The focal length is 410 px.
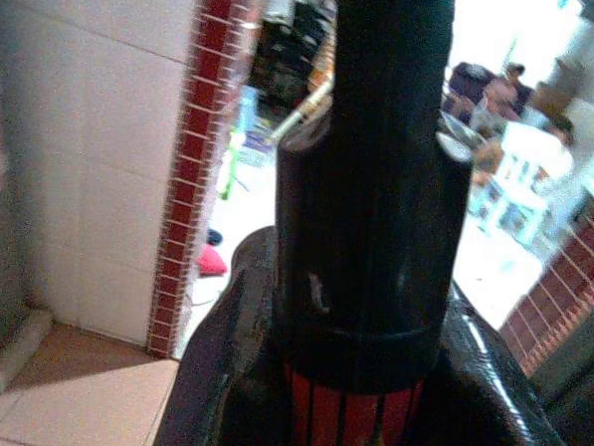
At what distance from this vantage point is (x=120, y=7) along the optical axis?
0.686m

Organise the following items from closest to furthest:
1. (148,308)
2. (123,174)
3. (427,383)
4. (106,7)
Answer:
(427,383), (106,7), (123,174), (148,308)

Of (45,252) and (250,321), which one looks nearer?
(250,321)

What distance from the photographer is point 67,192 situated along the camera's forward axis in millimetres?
873

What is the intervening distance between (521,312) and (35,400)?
1.208m

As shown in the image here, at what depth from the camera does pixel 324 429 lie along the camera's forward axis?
0.060m

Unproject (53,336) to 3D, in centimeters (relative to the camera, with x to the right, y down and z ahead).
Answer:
(-60.6, 28.4, 101.4)

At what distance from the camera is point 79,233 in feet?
3.013

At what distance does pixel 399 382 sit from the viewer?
0.184 ft

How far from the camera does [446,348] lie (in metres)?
0.059

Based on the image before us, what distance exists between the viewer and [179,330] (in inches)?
40.89

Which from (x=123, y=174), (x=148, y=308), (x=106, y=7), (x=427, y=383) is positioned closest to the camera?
(x=427, y=383)

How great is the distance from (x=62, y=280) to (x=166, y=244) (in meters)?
0.314

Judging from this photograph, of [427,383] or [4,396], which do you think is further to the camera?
[4,396]

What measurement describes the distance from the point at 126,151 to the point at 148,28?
0.782ft

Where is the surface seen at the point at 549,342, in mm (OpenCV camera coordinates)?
(615, 292, 966)

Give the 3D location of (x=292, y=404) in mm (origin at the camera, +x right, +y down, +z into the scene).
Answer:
(-1, 27, 60)

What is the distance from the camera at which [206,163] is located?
0.795 m

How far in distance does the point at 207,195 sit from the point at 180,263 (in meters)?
0.171

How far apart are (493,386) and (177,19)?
75.8 cm

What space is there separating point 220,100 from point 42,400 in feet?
2.478

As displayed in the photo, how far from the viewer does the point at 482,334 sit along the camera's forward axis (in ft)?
0.199

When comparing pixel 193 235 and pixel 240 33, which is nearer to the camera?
pixel 240 33
